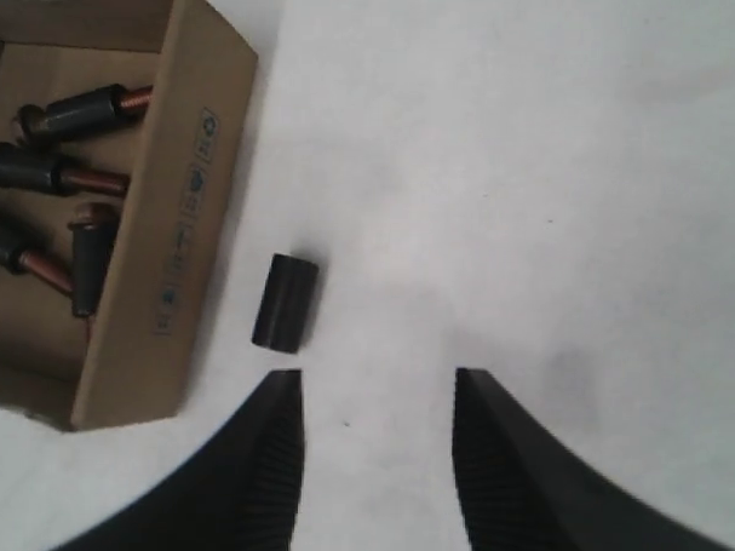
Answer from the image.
Query: Compared with the white cloth-covered worktop at pixel (564, 172), is pixel (265, 183) closer to the camera?
Result: No
Query: Where along the depth axis is the small open brown cardboard box at pixel (190, 233), counting from the camera? Spell it out.
Result: Nine inches
Query: distance from camera to the short black cylindrical sleeve at pixel (283, 303)? Spell it out.
Result: Eight inches
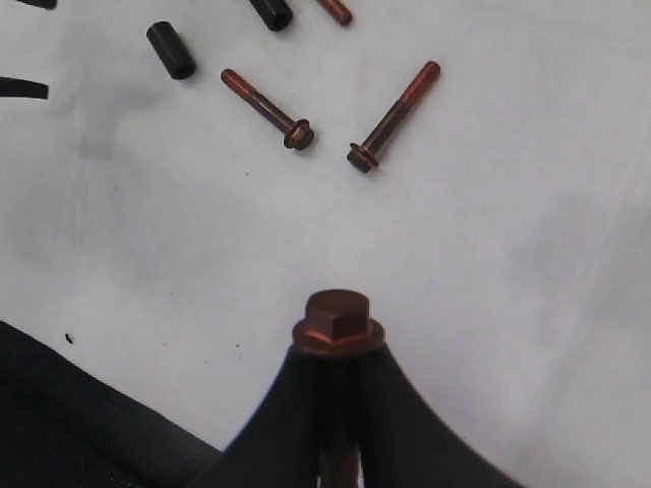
Query: Compared with pixel (114, 185), is the bolt at pixel (338, 323) closer to the camera?
Result: Yes
Query: Where along the depth axis is pixel (633, 459), counting from the camera? Spell it out.
Result: Ten inches
Query: distance from camera to pixel (41, 319)? Spell it out.
Result: Thirteen inches
